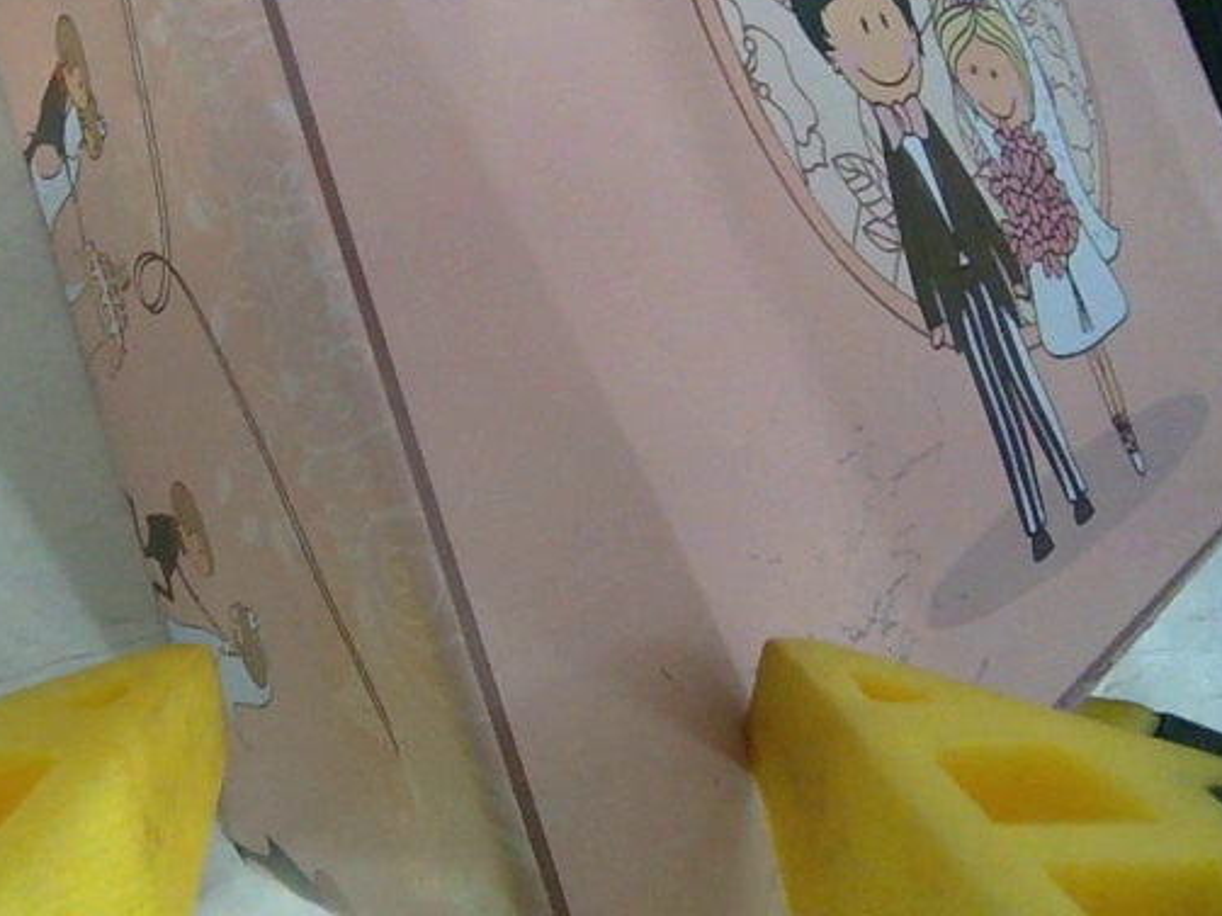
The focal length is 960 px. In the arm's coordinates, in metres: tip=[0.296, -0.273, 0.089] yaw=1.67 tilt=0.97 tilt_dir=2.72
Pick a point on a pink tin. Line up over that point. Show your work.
Pink tin: pixel (518, 236)
Spot straight below the gripper: (487, 697)
Gap right in the image ≈ -0.009 m (measured in the arm's xy plane; from this camera angle, the point appears right of the landing spot)
Gap up in the image ≈ 0.039 m
Image right, in the arm's axes = (cos(yaw), sin(yaw)) = (cos(1.67), sin(1.67)) = (-0.099, 0.995)
Image up, in the arm's axes = (-sin(yaw), cos(yaw)) = (-0.995, -0.099)
Move = gap right · image right + gap up · image up = -0.009 · (-0.099, 0.995) + 0.039 · (-0.995, -0.099) = (-0.038, -0.013) m
Goal = tip + move = (0.296, -0.273) + (-0.038, -0.013) = (0.258, -0.286) m
Distance to move = √((-0.038)² + (-0.013)²) = 0.040 m
Lined up already (within 0.02 m)? 0.040 ≥ 0.02, so no
